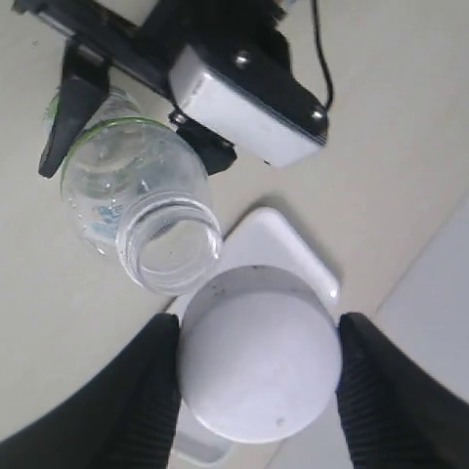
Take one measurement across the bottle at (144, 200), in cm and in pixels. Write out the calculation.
Actual size ≈ 6.5 cm
Edges: (102, 254), (188, 145)
Size in pixels = √((188 - 102)² + (254 - 145)²) = 139 px
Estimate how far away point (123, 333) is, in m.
0.44
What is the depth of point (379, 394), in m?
0.09
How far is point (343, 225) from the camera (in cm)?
57.1
